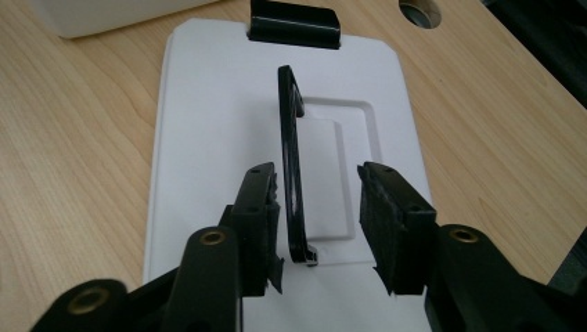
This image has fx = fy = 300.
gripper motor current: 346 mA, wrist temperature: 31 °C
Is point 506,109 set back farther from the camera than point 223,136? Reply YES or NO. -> YES
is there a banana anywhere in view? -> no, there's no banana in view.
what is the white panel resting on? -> it's resting on a light wood-grain surface.
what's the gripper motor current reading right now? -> 346 mA
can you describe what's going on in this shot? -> a black two-fingered gripper is reaching over a white plastic panel or lid with a thin black handle standing up from it. there's a black clip-like piece at the panel's far edge, and it all sits on a wood-grain surface with a round hole near the top right. part of another pale object shows at the top left.
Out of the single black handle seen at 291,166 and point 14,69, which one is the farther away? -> I think point 14,69.
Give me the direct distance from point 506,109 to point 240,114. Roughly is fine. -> Straight line: 0.25 m.
